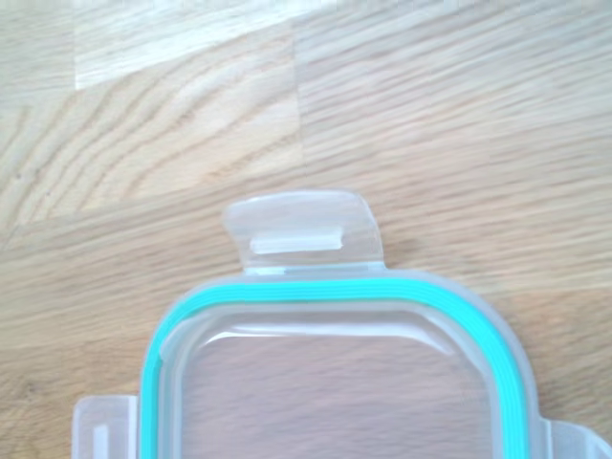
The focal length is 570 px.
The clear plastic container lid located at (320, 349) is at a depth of 7.2 inches.
